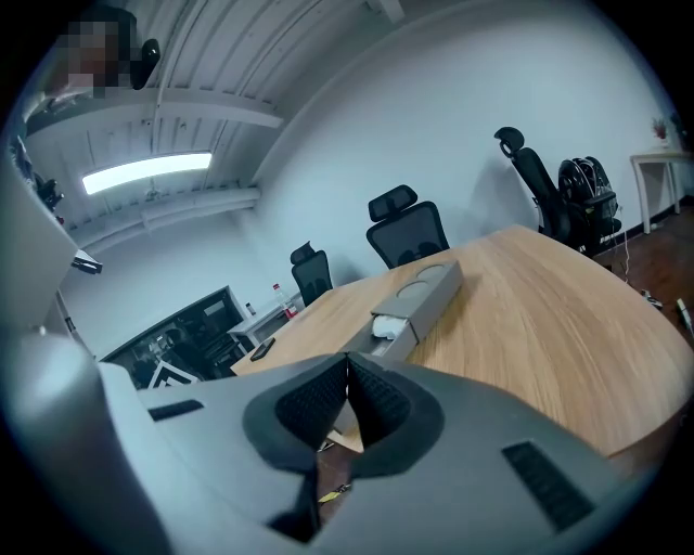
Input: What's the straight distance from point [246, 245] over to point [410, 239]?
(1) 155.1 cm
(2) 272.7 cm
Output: 2
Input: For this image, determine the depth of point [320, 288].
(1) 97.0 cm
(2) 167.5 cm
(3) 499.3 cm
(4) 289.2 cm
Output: 2
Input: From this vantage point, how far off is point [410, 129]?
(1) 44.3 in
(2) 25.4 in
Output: 1
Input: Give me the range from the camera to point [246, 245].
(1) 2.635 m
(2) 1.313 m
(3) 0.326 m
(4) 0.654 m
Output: 1
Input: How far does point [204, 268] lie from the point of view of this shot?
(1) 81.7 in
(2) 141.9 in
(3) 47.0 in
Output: 1
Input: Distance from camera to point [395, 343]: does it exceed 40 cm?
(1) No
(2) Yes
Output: 1
